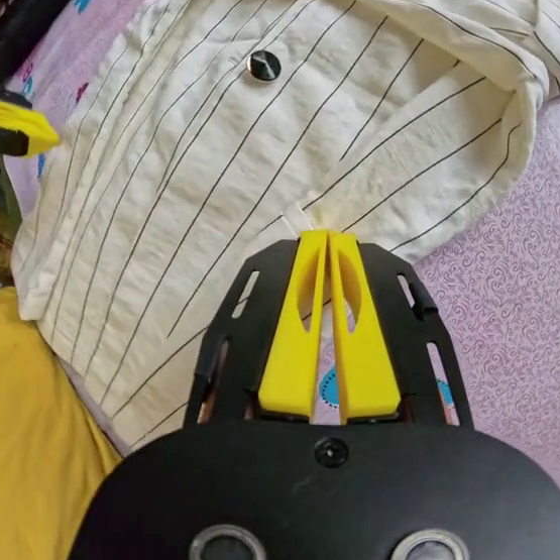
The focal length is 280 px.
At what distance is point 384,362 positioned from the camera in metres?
0.068

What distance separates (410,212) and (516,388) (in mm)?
148

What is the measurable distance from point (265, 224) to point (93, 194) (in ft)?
0.534

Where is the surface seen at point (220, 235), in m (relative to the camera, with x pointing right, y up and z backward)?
(-0.039, 0.028, -0.182)

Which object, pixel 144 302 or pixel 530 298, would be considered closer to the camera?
pixel 530 298

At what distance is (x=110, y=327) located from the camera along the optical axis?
0.735 feet

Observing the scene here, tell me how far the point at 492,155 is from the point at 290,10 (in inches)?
6.76

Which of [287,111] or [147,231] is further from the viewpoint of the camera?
[147,231]

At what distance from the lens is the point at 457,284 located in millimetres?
148

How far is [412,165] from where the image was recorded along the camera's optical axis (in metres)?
0.128

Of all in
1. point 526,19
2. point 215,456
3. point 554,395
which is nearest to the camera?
point 215,456

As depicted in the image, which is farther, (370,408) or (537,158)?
(537,158)

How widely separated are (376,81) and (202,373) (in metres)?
0.177

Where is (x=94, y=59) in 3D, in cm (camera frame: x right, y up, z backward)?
(-23.2, 24.0, -22.7)

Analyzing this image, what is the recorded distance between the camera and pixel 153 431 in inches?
8.91

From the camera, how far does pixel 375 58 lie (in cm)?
13.2

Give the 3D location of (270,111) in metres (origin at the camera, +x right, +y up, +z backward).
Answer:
(-0.008, 0.102, -0.153)

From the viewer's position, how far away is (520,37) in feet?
0.267

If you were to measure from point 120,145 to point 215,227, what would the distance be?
0.392 feet

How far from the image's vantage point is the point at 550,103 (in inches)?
4.11

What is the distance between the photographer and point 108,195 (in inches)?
7.95

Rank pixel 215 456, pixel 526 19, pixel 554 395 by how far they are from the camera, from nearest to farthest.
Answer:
pixel 215 456 → pixel 526 19 → pixel 554 395

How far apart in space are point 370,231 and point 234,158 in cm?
9.5
